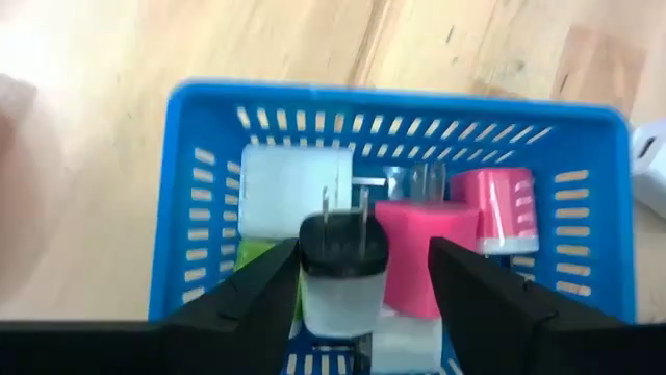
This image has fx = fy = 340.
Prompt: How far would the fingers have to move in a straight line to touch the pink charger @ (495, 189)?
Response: 59 millimetres

